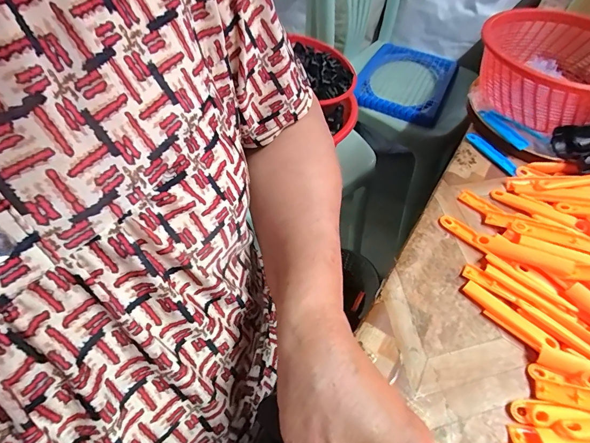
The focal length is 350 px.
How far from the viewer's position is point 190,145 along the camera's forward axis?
0.629 ft

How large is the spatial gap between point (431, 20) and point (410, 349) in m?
1.082

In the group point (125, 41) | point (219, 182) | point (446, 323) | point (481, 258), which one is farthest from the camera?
point (481, 258)

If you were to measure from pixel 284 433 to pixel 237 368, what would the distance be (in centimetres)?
9.2

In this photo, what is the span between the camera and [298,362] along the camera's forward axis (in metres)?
0.181

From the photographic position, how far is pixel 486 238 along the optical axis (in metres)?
0.314

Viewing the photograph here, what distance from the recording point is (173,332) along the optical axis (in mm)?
208

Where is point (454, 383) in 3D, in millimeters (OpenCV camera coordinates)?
(115, 116, 248)

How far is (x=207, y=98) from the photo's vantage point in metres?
0.201

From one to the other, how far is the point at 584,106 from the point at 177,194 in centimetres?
39.8

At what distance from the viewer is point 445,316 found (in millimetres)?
280

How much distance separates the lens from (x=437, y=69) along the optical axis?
101.7 cm

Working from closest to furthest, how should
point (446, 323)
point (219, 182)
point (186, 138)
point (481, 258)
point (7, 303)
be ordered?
point (7, 303) → point (186, 138) → point (219, 182) → point (446, 323) → point (481, 258)

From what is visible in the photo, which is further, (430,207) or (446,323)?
(430,207)

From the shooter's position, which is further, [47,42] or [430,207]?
[430,207]

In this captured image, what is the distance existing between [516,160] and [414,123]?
0.553 m

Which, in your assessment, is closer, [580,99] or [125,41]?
[125,41]

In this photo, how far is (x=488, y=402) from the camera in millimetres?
241

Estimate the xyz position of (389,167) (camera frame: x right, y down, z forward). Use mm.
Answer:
(371, -213, 1365)

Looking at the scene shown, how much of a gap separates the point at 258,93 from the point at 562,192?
12.10 inches

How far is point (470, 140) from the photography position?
0.405 metres

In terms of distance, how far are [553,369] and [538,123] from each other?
272 mm

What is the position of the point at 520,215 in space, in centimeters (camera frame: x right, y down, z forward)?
(22.0, -0.5, 33.4)
